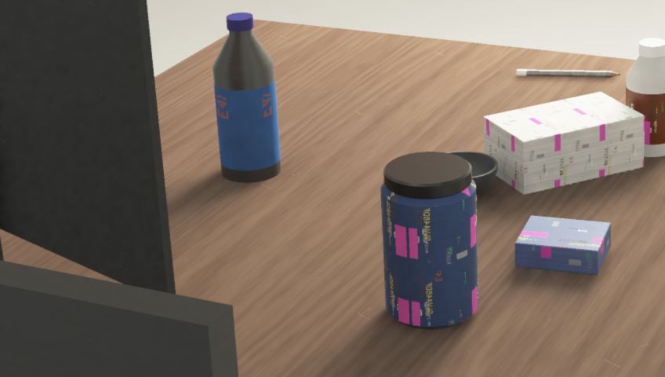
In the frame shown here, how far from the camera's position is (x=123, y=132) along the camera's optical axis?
1.27m

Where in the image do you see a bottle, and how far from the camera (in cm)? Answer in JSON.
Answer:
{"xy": [649, 93], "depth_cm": 186.3}

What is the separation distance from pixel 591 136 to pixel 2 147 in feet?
2.30

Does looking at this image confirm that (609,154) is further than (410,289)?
Yes

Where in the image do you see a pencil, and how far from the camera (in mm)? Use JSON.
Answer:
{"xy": [566, 73], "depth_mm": 2150}

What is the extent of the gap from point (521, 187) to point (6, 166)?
0.63 meters

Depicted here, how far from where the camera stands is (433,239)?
149.6cm

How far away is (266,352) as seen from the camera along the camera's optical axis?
4.967 ft

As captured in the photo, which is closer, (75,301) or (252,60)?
(75,301)

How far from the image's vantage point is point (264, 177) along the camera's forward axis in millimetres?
1886

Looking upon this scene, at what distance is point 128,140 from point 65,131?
0.270ft

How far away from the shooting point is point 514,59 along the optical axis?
7.319ft

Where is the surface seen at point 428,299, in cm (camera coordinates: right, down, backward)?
(8.8, 10.2, -151.9)

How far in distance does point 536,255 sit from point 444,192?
19.4cm

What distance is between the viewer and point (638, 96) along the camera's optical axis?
6.135 ft

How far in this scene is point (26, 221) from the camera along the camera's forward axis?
1.41 meters

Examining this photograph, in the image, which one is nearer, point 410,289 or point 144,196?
point 144,196

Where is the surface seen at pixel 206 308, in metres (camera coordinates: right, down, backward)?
(-0.053, 0.050, -0.698)

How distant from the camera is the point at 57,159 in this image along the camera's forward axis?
52.98 inches
